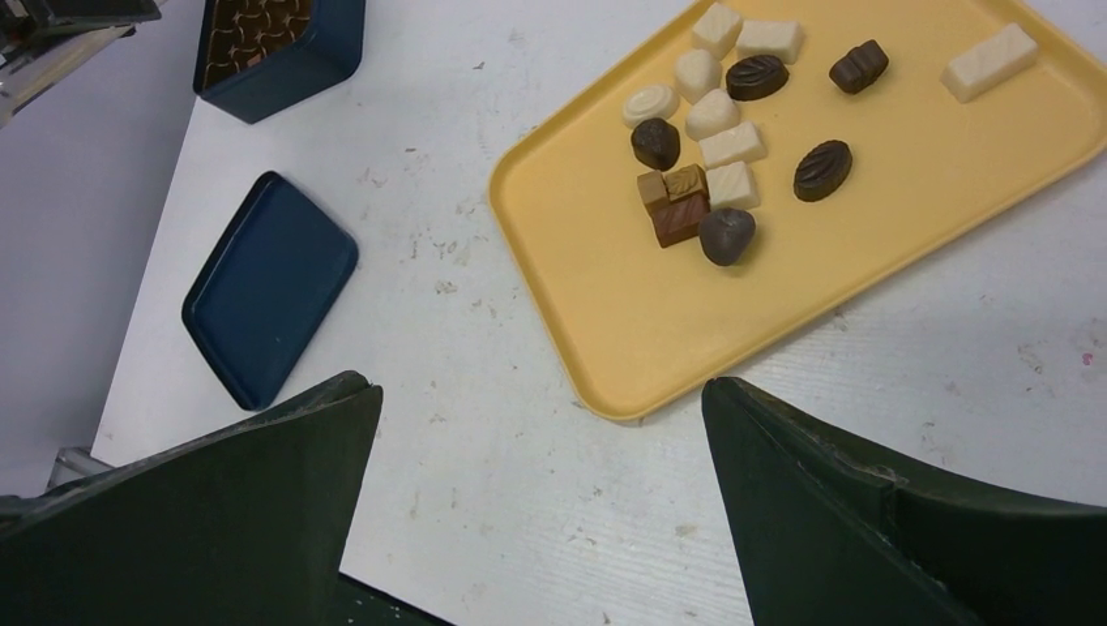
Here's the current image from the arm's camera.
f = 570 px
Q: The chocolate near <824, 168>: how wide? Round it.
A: 1 inch
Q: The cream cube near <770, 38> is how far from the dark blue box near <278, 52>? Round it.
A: 17 inches
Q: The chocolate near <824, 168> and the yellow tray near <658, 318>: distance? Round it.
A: 5 inches
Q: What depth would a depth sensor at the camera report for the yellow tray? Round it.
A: 14 inches
